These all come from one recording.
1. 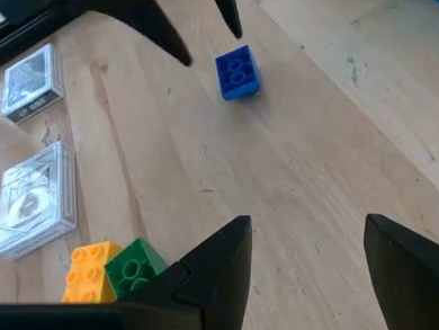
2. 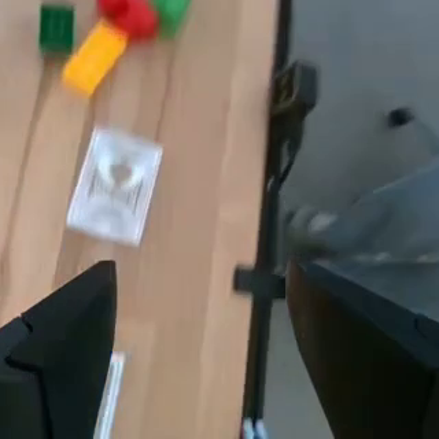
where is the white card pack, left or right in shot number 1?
Left
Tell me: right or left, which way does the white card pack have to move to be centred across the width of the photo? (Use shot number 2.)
Right
